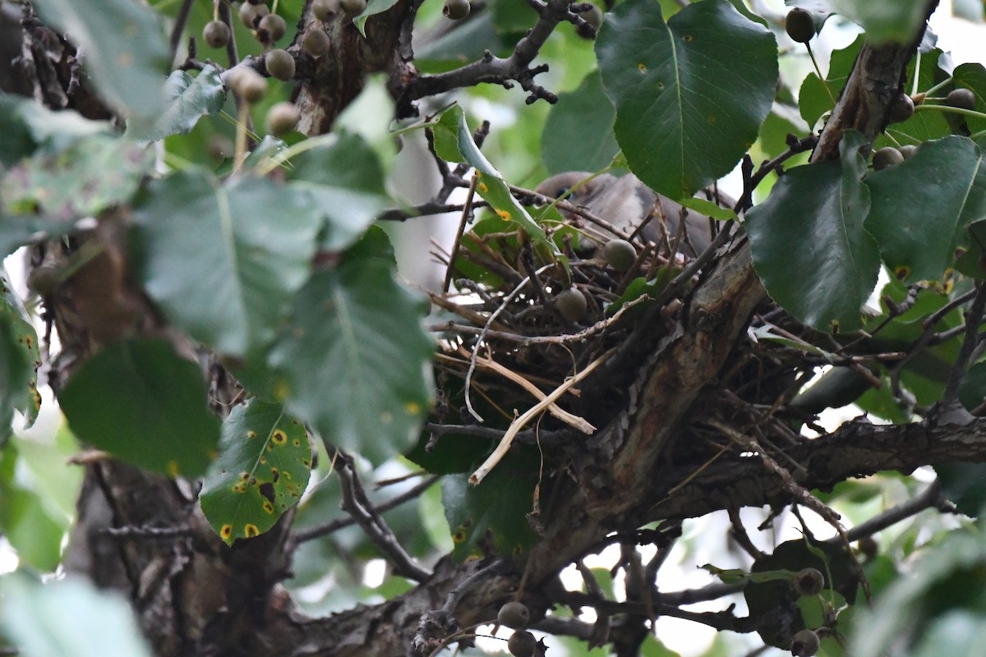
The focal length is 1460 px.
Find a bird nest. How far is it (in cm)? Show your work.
Position in the image: (543, 325)
Opposite edges: (433, 425), (681, 236)
Size in the image = sqrt((681 - 433)**2 + (425 - 236)**2) = 312 px
Real size ~ 17.7 cm
Depth = focal length * real size / size in the image = 1460 * 17.7 / 312 = 82.8 cm
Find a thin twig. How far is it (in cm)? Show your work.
Position in the image: (486, 327)
Opposite edges: (467, 408), (543, 266)
Size in the image = sqrt((543 - 467)**2 + (408 - 266)**2) = 161 px
Real size ~ 8.8 cm
Depth = focal length * real size / size in the image = 1460 * 8.8 / 161 = 79.8 cm
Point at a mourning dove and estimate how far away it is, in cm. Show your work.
Position in the image: (631, 207)
Opposite edges: (546, 179), (710, 238)
Size in the image = sqrt((710 - 546)**2 + (238 - 179)**2) = 174 px
Real size ~ 13.1 cm
Depth = focal length * real size / size in the image = 1460 * 13.1 / 174 = 109.9 cm
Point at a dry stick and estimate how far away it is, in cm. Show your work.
Position in the image: (542, 337)
Opposite edges: (430, 330), (651, 300)
Size in the image = sqrt((651 - 430)**2 + (330 - 300)**2) = 223 px
Real size ~ 11.6 cm
Depth = focal length * real size / size in the image = 1460 * 11.6 / 223 = 75.9 cm
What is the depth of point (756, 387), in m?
0.827
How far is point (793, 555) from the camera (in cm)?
83.6
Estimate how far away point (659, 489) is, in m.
0.806
